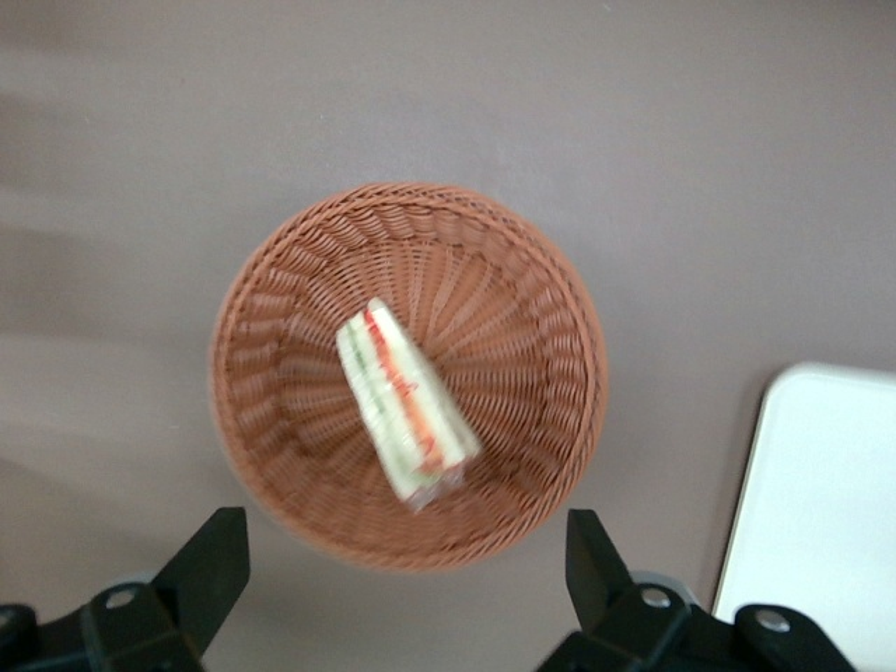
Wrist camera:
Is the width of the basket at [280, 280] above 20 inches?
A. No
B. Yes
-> A.
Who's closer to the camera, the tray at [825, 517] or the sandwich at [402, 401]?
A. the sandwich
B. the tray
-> A.
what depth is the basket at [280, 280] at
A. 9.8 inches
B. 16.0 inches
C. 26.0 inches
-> B.
